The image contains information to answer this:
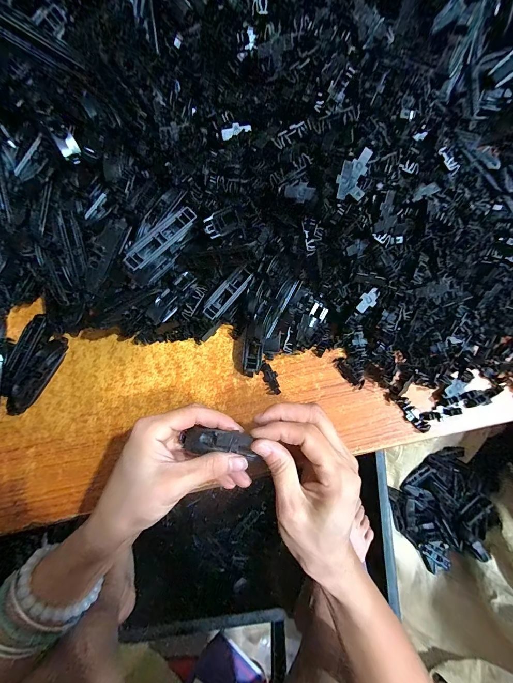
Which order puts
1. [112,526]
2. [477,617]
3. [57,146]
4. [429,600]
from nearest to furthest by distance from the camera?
[112,526], [57,146], [477,617], [429,600]

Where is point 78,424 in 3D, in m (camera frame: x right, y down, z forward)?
(-0.173, 0.081, 0.295)

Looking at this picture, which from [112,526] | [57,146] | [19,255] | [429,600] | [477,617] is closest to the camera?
[112,526]

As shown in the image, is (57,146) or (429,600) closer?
(57,146)

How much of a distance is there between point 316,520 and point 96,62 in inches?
17.04

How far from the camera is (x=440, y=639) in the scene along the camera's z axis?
0.618 meters

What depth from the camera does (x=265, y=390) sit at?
29.5cm

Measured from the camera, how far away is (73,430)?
293 mm

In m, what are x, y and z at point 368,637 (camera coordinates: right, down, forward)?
(0.083, 0.219, 0.223)

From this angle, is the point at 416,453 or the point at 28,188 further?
the point at 416,453

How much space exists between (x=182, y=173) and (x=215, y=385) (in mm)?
196

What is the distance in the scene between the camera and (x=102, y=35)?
287mm

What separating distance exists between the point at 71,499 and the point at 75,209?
0.270 m

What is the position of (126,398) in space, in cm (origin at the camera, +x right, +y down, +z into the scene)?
(-12.9, 5.7, 30.0)

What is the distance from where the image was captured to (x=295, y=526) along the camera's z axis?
20.0 cm

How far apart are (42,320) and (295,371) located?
0.265 metres

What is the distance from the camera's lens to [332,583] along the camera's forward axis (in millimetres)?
208

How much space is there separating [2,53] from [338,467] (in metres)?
0.448

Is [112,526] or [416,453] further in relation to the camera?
[416,453]

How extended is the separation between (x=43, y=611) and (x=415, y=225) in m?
0.414

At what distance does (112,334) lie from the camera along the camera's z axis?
32.2 cm

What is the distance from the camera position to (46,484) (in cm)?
27.7

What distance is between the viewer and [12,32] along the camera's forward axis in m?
0.266
